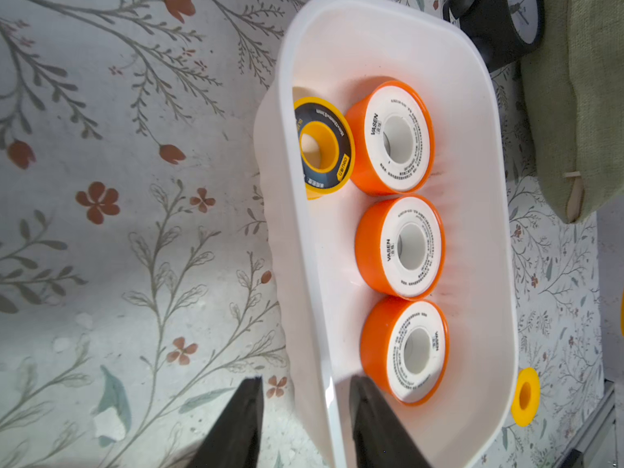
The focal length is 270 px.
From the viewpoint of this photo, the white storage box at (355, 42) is 0.154 metres away.
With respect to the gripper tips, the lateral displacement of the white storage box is 0.024 metres to the right.
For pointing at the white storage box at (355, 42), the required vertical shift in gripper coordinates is up.
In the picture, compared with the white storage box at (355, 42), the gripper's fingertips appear lower.
